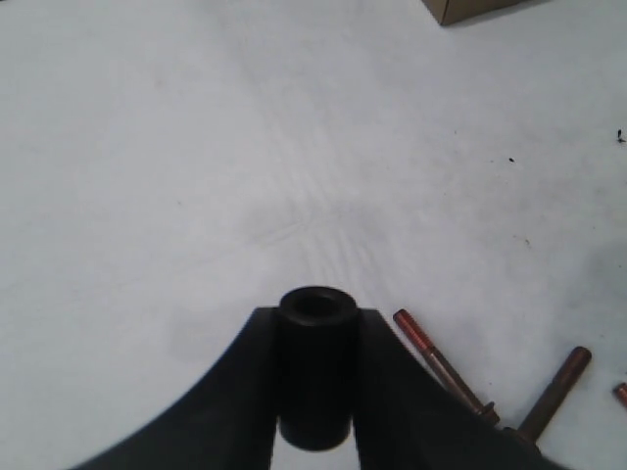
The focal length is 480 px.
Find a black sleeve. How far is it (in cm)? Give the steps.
Pixel: (315, 382)
Edges: (314, 451), (320, 286)
Apparent span = sqrt((320 - 314)**2 + (451 - 286)**2) = 165 px
Physical span ~ 3.8 cm
Distance from the camera = focal length * physical span / apparent span = 480 * 3.8 / 165 = 11.1 cm
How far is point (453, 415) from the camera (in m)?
0.073
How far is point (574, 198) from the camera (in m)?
0.319
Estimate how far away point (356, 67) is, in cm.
37.7
